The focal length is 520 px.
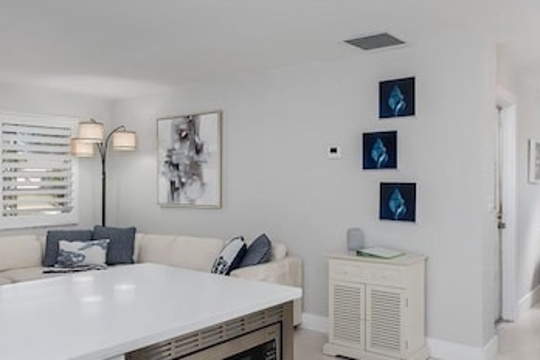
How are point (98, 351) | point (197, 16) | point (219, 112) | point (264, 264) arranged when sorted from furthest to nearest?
1. point (219, 112)
2. point (264, 264)
3. point (197, 16)
4. point (98, 351)

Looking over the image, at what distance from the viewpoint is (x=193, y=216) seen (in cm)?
572

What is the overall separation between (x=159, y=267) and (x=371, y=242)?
2.29m

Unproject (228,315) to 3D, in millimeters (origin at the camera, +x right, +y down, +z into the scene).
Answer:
(-135, 446, 1668)

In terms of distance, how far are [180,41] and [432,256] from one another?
255 cm

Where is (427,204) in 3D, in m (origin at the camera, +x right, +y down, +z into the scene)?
(1.23, 0.20, 4.11)

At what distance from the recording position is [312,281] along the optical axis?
15.6ft

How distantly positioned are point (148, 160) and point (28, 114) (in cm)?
138

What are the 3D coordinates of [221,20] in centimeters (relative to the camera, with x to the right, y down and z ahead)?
(-33, -105, 359)

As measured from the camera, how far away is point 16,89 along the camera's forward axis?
18.9 ft

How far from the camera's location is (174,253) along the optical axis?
207 inches

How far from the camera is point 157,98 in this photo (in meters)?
6.11

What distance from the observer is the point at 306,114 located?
15.8 feet

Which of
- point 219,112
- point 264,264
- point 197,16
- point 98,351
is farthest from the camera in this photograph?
point 219,112

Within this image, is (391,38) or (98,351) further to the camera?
(391,38)

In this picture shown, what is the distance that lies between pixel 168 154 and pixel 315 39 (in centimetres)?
252

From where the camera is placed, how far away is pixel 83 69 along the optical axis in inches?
195

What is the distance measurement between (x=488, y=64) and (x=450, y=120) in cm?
46

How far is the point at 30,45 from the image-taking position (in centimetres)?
414

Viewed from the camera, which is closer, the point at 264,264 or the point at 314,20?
the point at 314,20

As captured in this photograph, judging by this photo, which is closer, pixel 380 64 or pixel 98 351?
pixel 98 351

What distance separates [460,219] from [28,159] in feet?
15.1

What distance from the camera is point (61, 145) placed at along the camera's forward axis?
6.15 m
